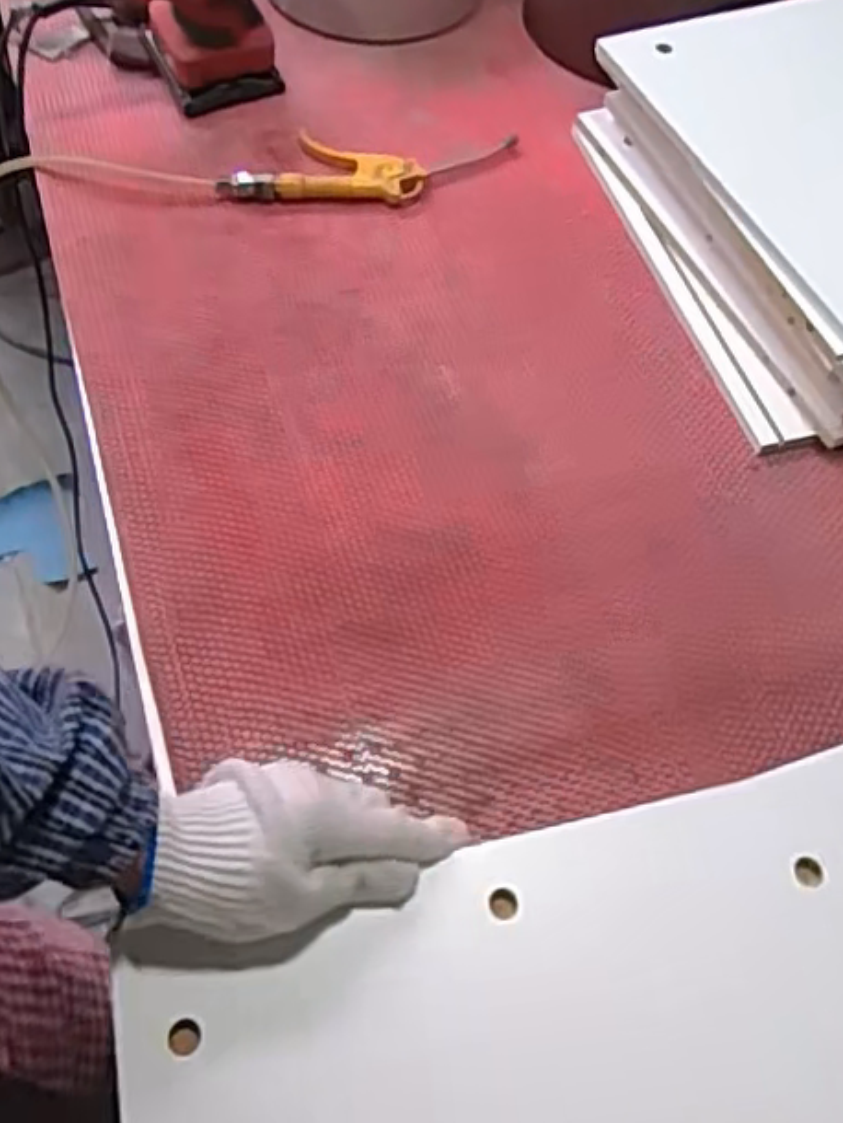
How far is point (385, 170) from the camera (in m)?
0.891
